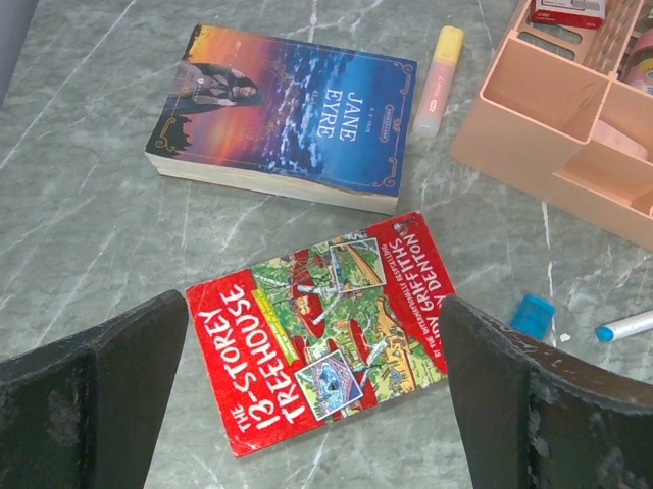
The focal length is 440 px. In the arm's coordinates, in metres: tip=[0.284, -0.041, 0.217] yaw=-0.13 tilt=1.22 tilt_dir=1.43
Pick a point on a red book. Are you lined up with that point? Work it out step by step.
Red book: at (327, 326)
Spot straight below the gripper: (312, 352)
Gap right in the picture ≈ 0.012 m
Gap up in the picture ≈ 0.019 m
Picture right, in the arm's axes = (cos(yaw), sin(yaw)) = (cos(-0.13), sin(-0.13)) = (0.992, -0.130)
Picture up, in the arm's axes = (-sin(yaw), cos(yaw)) = (0.130, 0.992)
Move = gap right × picture right + gap up × picture up = 0.012 × (0.992, -0.130) + 0.019 × (0.130, 0.992) = (0.014, 0.017) m
New position = tip + move = (0.284, -0.041) + (0.014, 0.017) = (0.298, -0.024) m
Length of the move = √(0.014² + 0.017²) = 0.022 m
Lined up (within 0.02 m)? 0.022 ≥ 0.02, so no
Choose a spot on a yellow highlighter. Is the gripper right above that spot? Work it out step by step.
Yellow highlighter: at (439, 66)
Spot straight below the gripper: (312, 352)
Gap right in the picture ≈ 0.113 m
Gap up in the picture ≈ 0.262 m
Picture right, in the arm's axes = (cos(yaw), sin(yaw)) = (cos(-0.13), sin(-0.13)) = (0.992, -0.130)
Picture up, in the arm's axes = (-sin(yaw), cos(yaw)) = (0.130, 0.992)
Move = gap right × picture right + gap up × picture up = 0.113 × (0.992, -0.130) + 0.262 × (0.130, 0.992) = (0.146, 0.245) m
New position = tip + move = (0.284, -0.041) + (0.146, 0.245) = (0.430, 0.204) m
Length of the move = √(0.146² + 0.245²) = 0.285 m
Lined up (within 0.02 m)? 0.285 ≥ 0.02, so no
